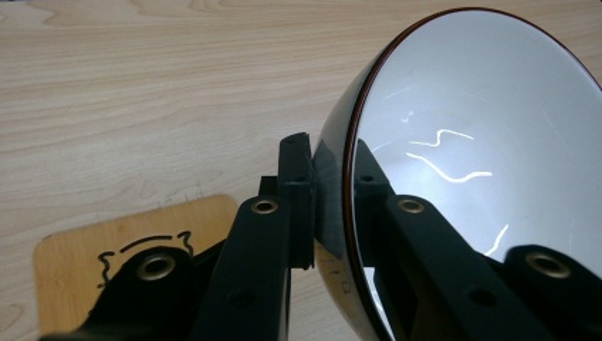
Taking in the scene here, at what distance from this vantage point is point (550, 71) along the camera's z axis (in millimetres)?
141

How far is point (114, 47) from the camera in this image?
26.7 centimetres

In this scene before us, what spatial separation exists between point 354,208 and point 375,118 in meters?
0.08

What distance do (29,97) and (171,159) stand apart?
0.12 meters

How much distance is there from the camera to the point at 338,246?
0.08m

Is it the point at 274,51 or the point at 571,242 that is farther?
the point at 274,51

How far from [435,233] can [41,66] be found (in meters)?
0.31

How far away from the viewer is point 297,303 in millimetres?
240

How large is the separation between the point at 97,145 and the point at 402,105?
0.745 feet

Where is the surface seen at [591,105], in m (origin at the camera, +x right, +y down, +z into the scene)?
(0.134, -0.029, 0.141)

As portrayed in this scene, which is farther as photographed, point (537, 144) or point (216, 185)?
point (216, 185)

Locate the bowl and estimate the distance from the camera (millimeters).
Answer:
(469, 142), 168 millimeters

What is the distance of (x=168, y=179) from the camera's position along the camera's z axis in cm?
24.4

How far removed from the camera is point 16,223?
21.1cm

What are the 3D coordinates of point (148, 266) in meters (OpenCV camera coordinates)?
(-0.031, 0.020, 0.062)

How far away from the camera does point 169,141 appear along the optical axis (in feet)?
0.83

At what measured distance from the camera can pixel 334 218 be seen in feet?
0.28

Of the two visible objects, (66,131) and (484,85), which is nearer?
(484,85)
